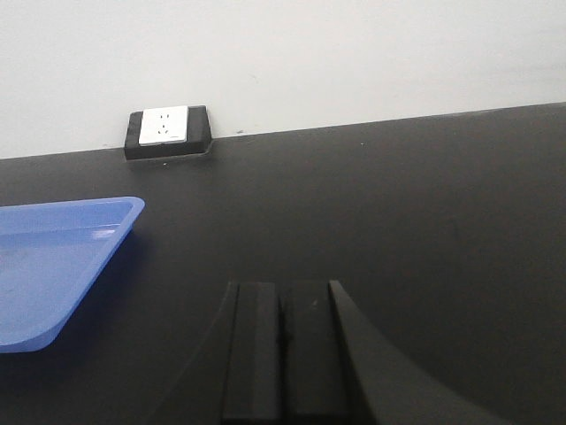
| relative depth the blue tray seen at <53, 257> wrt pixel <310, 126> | -376 mm |
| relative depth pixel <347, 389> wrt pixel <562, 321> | -257 mm |
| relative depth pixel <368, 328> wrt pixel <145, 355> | -258 mm |
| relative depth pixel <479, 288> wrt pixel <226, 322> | 284 mm |
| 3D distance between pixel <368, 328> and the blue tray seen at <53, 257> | 497 mm |
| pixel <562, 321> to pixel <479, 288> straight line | 64 mm |
